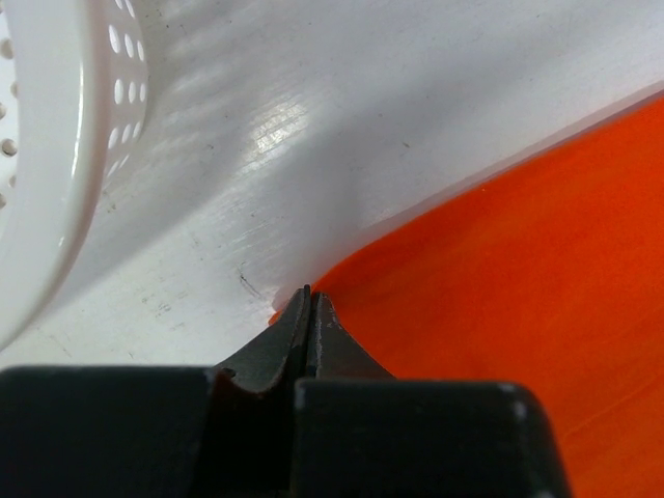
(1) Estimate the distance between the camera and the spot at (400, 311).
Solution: 16.7 centimetres
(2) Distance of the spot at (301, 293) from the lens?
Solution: 14.0 centimetres
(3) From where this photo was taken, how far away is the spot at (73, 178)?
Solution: 6.3 centimetres
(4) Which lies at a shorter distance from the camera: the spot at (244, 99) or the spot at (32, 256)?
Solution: the spot at (32, 256)
